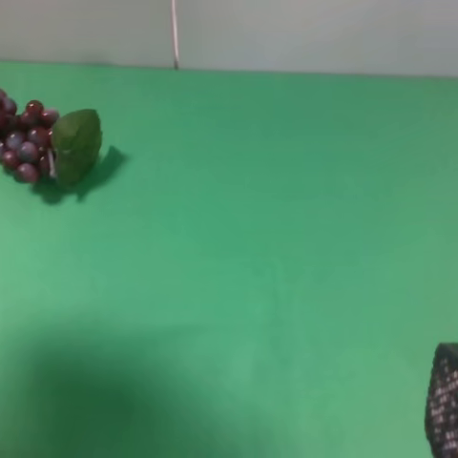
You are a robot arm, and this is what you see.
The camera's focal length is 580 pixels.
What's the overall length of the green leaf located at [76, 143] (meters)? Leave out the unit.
0.072
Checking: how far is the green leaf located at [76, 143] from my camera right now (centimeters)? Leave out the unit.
52.9
